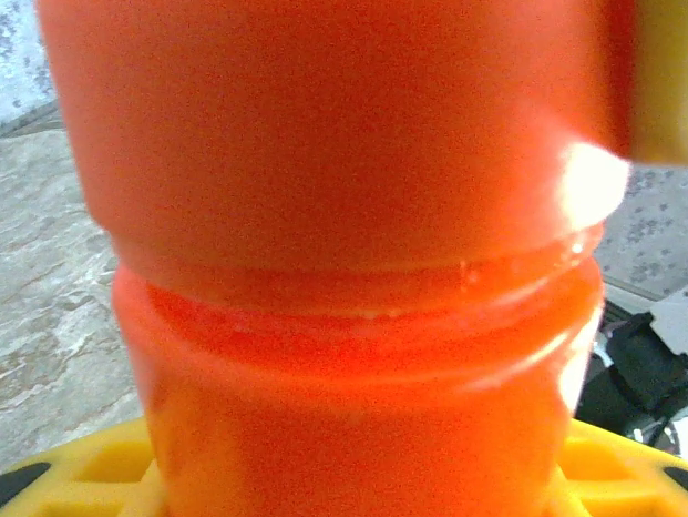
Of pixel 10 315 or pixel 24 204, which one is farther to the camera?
pixel 24 204

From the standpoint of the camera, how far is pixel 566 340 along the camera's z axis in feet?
0.172

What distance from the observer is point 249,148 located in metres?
0.042

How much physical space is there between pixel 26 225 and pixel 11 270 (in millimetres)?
63

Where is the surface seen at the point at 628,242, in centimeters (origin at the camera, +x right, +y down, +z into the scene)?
(45.9, -2.6, 69.1)

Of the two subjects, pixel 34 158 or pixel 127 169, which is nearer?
pixel 127 169

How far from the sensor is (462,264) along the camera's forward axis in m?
0.048

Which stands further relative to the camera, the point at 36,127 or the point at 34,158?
the point at 36,127

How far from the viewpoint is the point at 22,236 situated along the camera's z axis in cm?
42.8

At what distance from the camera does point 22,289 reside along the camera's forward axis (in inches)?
15.25

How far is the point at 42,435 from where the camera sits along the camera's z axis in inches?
12.22

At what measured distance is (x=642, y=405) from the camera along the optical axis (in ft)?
1.368

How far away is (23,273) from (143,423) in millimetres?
417

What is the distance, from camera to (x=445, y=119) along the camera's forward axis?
0.133ft

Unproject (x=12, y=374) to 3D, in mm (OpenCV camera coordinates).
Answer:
(-256, 89, 334)

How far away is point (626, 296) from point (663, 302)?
0.359 meters

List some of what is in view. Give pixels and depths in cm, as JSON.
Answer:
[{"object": "pill bottle", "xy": [352, 391], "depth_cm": 4.7}]

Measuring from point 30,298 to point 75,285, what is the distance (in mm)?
37
